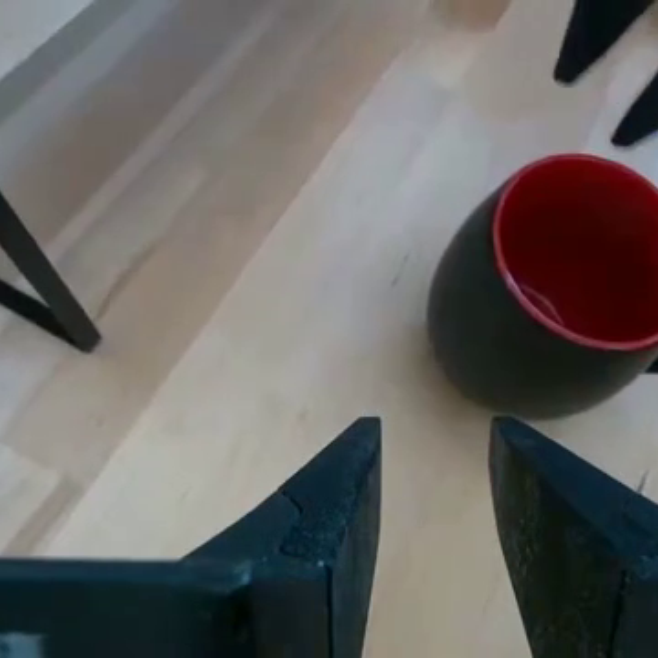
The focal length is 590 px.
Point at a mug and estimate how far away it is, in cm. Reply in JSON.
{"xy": [569, 291], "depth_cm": 29.8}
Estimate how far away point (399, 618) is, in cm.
26.5
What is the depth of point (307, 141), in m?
0.359
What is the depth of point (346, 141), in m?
0.363
